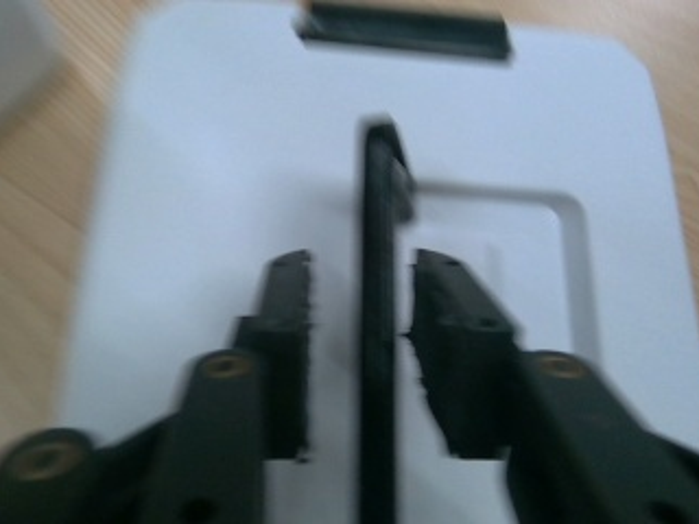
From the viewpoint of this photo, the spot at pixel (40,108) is 15.7 cm away.
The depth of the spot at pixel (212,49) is 17.2 cm.
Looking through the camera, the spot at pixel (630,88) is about 20.0 cm away.
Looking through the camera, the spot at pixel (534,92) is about 19.1 cm away.
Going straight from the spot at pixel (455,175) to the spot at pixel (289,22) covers 8.5 cm.
